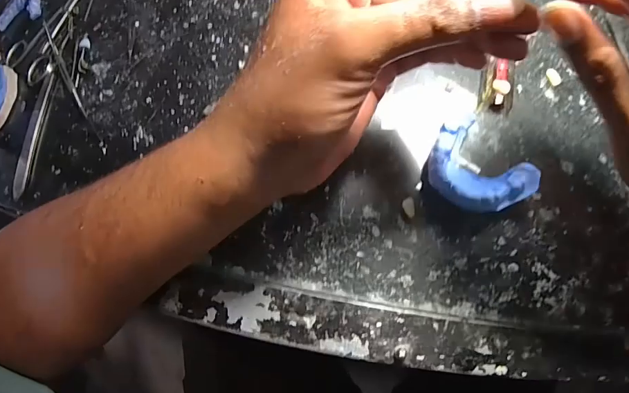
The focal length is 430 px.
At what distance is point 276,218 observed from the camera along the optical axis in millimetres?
246

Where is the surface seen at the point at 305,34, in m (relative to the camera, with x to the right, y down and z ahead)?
(-0.005, -0.059, 0.150)

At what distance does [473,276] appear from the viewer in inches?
9.07

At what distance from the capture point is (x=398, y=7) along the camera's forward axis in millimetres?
142

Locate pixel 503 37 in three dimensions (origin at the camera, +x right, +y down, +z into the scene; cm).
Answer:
(7.7, -6.8, 15.8)

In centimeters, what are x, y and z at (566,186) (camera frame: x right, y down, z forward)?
(16.1, -0.7, 23.9)

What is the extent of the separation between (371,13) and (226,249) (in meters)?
0.156

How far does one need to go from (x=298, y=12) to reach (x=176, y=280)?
0.546 ft

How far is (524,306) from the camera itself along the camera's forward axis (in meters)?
0.223

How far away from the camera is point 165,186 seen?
17.2cm

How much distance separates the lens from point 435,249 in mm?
236

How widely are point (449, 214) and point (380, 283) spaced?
0.058 metres

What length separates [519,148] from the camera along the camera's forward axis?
9.84 inches

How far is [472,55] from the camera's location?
169 millimetres

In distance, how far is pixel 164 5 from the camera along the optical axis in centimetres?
29.5
